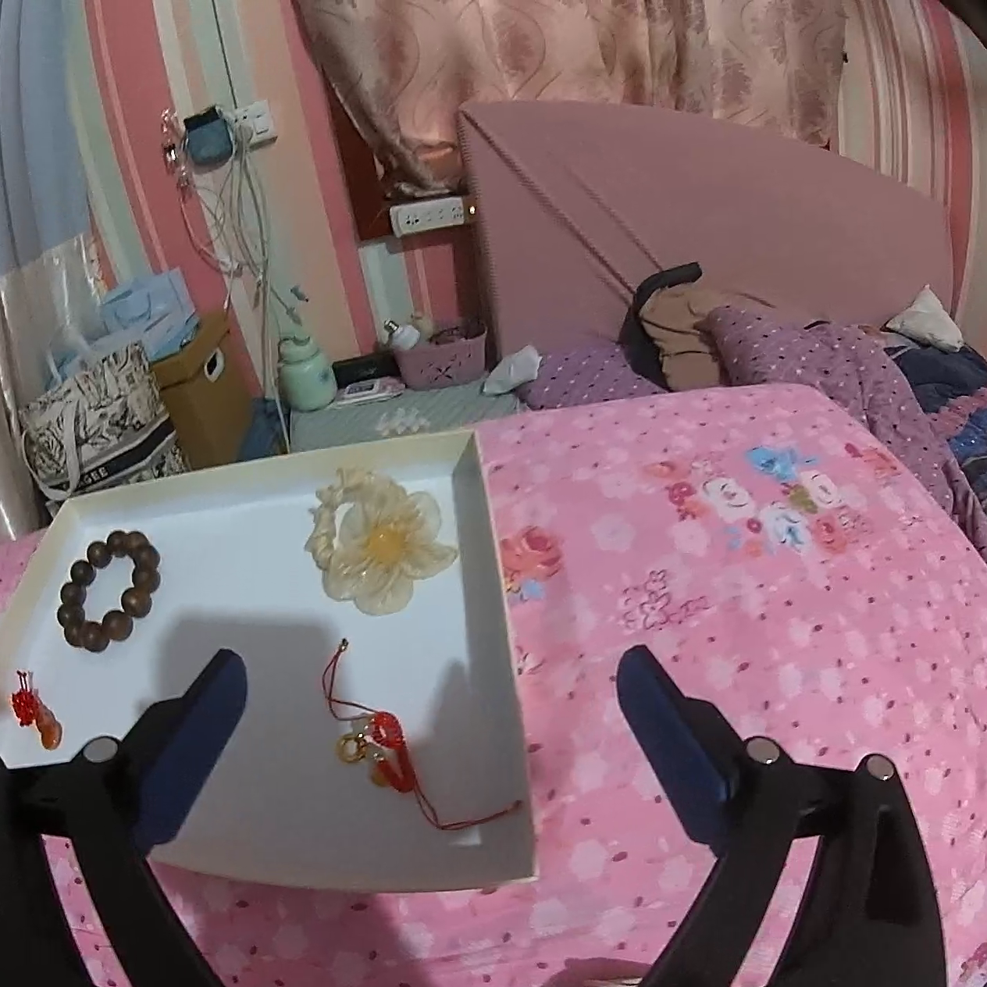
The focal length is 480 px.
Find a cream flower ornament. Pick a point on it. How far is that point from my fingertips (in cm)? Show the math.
Where the fingertips would meet: at (431, 645), depth ≈ 12.9 cm
Cream flower ornament: at (386, 547), depth ≈ 24.7 cm
Ahead = object depth − fingertip depth = 24.7 − 12.9 = 11.8 cm
Right of the fingertips ≈ -2.2 cm
Down from the fingertips ≈ -1.8 cm
Total distance = √(ahead² + right² + down²) = √(11.8² + (-2.2)² + (-1.8)²) = 12.1 cm
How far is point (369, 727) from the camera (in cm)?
18.9
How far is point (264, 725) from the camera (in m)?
0.205
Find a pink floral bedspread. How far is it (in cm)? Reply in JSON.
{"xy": [746, 533], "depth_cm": 22.7}
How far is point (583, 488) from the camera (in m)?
0.274
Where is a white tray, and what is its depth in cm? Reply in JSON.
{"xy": [278, 812], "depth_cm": 17.3}
